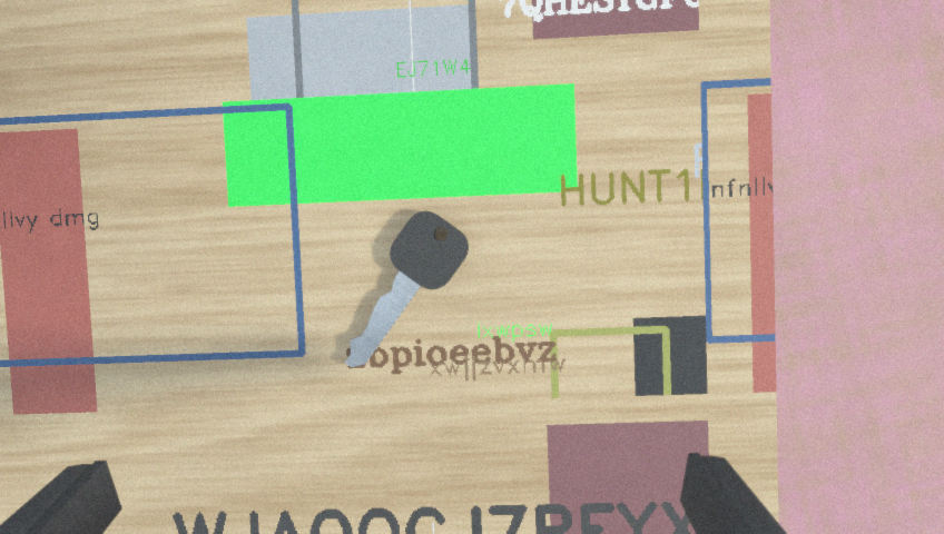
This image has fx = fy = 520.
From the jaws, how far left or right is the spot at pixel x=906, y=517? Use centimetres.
13.3 cm to the right.
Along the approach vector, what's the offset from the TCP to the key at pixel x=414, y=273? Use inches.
2.4 in.
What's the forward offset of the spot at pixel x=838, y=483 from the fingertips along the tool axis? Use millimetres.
40 mm.
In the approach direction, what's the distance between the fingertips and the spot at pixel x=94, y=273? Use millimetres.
68 mm.
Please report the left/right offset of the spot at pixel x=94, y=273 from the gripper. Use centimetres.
9.5 cm to the left.
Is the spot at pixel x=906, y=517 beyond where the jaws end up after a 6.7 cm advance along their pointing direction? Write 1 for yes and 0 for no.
0
